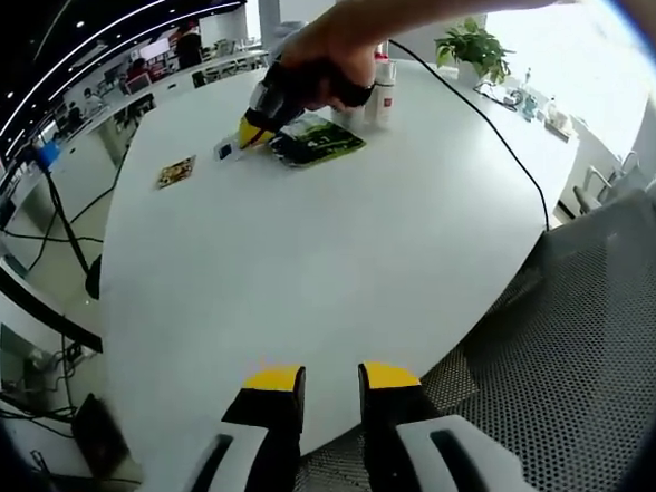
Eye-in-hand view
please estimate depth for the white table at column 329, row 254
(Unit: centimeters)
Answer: Estimated at 19.9 centimeters.
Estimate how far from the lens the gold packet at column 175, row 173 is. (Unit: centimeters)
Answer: 29.5 centimeters.
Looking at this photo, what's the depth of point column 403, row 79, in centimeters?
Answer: Approximately 62.4 centimeters.
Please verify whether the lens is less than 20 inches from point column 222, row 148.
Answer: yes
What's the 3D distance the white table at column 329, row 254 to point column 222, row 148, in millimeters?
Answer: About 249 millimeters, straight-line.
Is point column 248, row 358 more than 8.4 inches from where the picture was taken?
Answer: no
